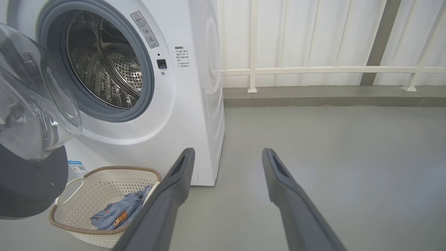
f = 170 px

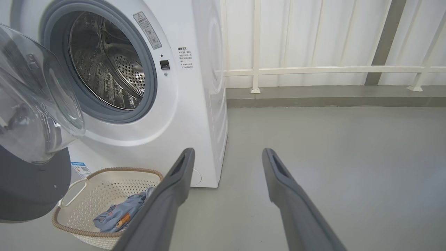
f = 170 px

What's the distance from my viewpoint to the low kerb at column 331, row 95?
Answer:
112.5 centimetres
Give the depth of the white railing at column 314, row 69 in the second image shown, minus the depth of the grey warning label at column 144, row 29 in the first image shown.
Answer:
75.0 centimetres
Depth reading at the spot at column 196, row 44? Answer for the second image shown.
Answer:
37.7 centimetres
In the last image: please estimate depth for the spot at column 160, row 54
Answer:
41.1 centimetres
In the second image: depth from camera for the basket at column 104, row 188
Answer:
60.1 centimetres
